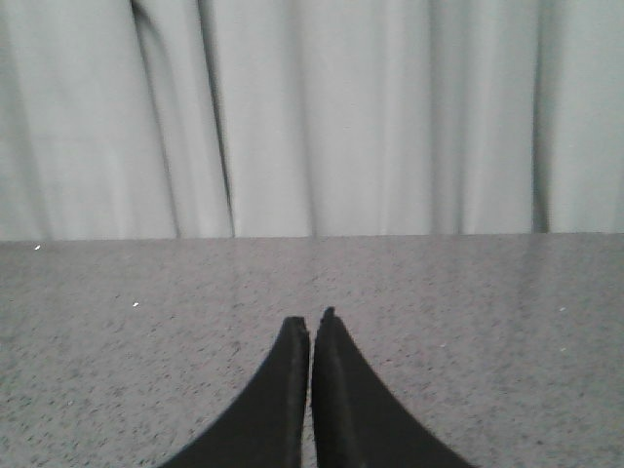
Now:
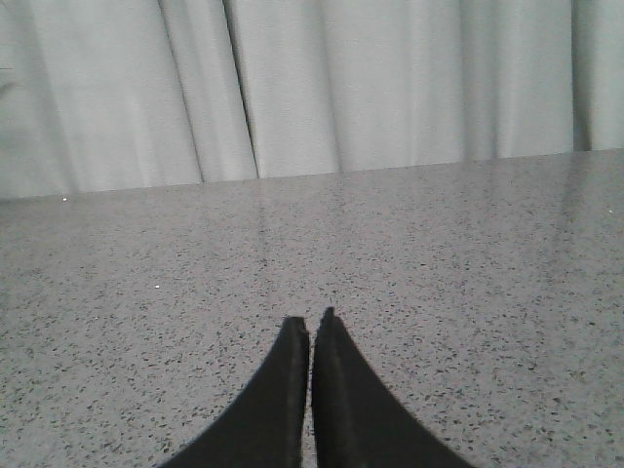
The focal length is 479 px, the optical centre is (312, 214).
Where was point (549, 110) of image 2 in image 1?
[512, 190]
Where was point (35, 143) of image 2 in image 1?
[10, 190]
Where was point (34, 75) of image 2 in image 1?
[14, 125]
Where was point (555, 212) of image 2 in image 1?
[510, 303]
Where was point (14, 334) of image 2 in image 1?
out of view
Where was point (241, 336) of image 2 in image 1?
hidden
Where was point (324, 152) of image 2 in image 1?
[298, 215]
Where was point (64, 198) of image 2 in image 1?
[37, 245]
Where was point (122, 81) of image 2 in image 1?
[103, 136]
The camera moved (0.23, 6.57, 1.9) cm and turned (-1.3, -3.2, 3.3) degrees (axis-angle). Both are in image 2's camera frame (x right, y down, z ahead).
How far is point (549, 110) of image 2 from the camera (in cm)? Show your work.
Match in image 1: (512, 190)
Lens distortion: small
With the camera's turn undone = (512, 190) rotated by (1.3, 3.2, -3.3) degrees = (542, 166)
Shift in y = 166 − 110 = 56 px
Pixels from centre = 166 − 214 = -48 px
Depth = (focal length × move down − pixels from centre × move ahead) / shift = (479 × 6.57 − (-48) × 1.9) / 56 = (3147.03 − (-91.2)) / 56 = 3238.23 / 56 = 57.8 cm
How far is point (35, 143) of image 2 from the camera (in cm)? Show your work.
Match in image 1: (10, 190)
Lens distortion: small
With the camera's turn undone = (10, 190) rotated by (1.3, 3.2, -3.3) degrees = (45, 196)
Shift in y = 196 − 143 = 53 px
Pixels from centre = 196 − 214 = -18 px
Depth = (focal length × move down − pixels from centre × move ahead) / shift = (479 × 6.57 − (-18) × 1.9) / 53 = (3147.03 − (-34.2)) / 53 = 3181.23 / 53 = 60.0 cm
